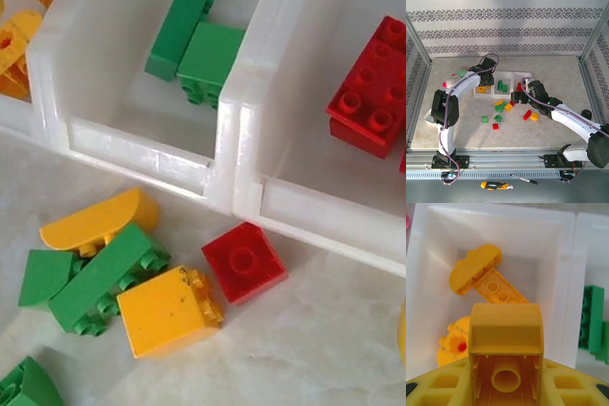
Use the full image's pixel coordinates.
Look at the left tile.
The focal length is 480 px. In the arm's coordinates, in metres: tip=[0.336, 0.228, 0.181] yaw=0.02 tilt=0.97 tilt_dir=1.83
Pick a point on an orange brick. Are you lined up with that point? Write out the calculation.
Orange brick: pixel (169, 310)
Where the gripper would land if lowered vertically: (295, 356)
Error right in the image ≈ -0.055 m
Error up in the image ≈ 0.021 m
Image right, in the arm's axes = (cos(yaw), sin(yaw)) = (cos(0.02), sin(0.02)) = (1.000, 0.020)
Image up, in the arm's axes = (-sin(yaw), cos(yaw)) = (-0.020, 1.000)
Move = error right × image right + error up × image up = -0.055 × (1.000, 0.020) + 0.021 × (-0.020, 1.000) = (-0.055, 0.020) m
Goal = tip + move = (0.336, 0.228) + (-0.055, 0.020) = (0.281, 0.248) m
Length of the move = √((-0.055)² + 0.020²) = 0.059 m
Lined up (within 0.02 m)? 0.059 ≥ 0.02, so no
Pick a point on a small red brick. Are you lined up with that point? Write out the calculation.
Small red brick: pixel (244, 262)
Where the gripper would land if lowered vertically: (295, 356)
Error right in the image ≈ -0.018 m
Error up in the image ≈ 0.043 m
Image right, in the arm's axes = (cos(yaw), sin(yaw)) = (cos(0.02), sin(0.02)) = (1.000, 0.020)
Image up, in the arm's axes = (-sin(yaw), cos(yaw)) = (-0.020, 1.000)
Move = error right × image right + error up × image up = -0.018 × (1.000, 0.020) + 0.043 × (-0.020, 1.000) = (-0.019, 0.043) m
Goal = tip + move = (0.336, 0.228) + (-0.019, 0.043) = (0.317, 0.271) m
Length of the move = √((-0.019)² + 0.043²) = 0.047 m
Lined up (within 0.02 m)? 0.047 ≥ 0.02, so no
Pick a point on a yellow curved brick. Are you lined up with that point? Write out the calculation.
Yellow curved brick: pixel (101, 218)
Where the gripper would land if lowered vertically: (295, 356)
Error right in the image ≈ -0.094 m
Error up in the image ≈ 0.071 m
Image right, in the arm's axes = (cos(yaw), sin(yaw)) = (cos(0.02), sin(0.02)) = (1.000, 0.020)
Image up, in the arm's axes = (-sin(yaw), cos(yaw)) = (-0.020, 1.000)
Move = error right × image right + error up × image up = -0.094 × (1.000, 0.020) + 0.071 × (-0.020, 1.000) = (-0.095, 0.069) m
Goal = tip + move = (0.336, 0.228) + (-0.095, 0.069) = (0.241, 0.297) m
Length of the move = √((-0.095)² + 0.069²) = 0.117 m
Lined up (within 0.02 m)? 0.117 ≥ 0.02, so no
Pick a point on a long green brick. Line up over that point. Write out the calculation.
Long green brick: pixel (101, 277)
Where the gripper would land if lowered vertically: (295, 356)
Error right in the image ≈ -0.092 m
Error up in the image ≈ 0.039 m
Image right, in the arm's axes = (cos(yaw), sin(yaw)) = (cos(0.02), sin(0.02)) = (1.000, 0.020)
Image up, in the arm's axes = (-sin(yaw), cos(yaw)) = (-0.020, 1.000)
Move = error right × image right + error up × image up = -0.092 × (1.000, 0.020) + 0.039 × (-0.020, 1.000) = (-0.093, 0.037) m
Goal = tip + move = (0.336, 0.228) + (-0.093, 0.037) = (0.243, 0.265) m
Length of the move = √((-0.093)² + 0.037²) = 0.100 m
Lined up to begin with (within 0.02 m)? 0.100 ≥ 0.02, so no
